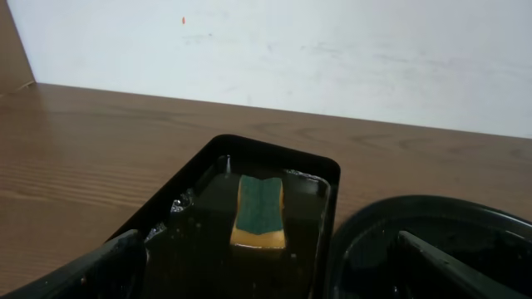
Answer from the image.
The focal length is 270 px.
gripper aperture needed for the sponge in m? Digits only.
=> 0.048
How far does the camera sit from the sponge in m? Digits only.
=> 0.269
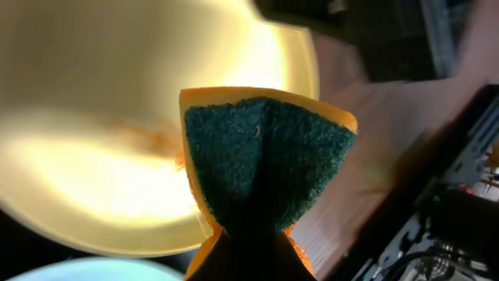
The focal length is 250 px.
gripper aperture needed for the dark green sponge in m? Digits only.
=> 0.043
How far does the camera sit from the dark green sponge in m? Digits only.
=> 0.073
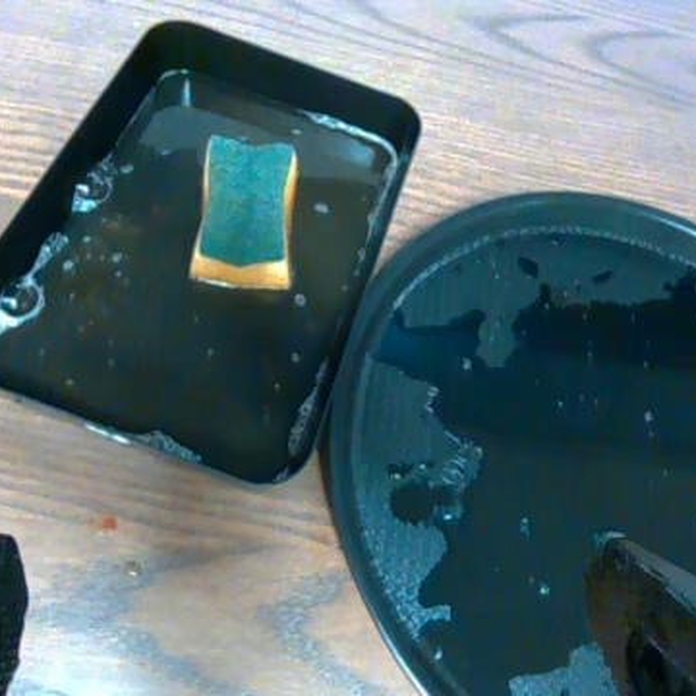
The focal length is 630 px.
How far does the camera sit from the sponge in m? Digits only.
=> 0.347
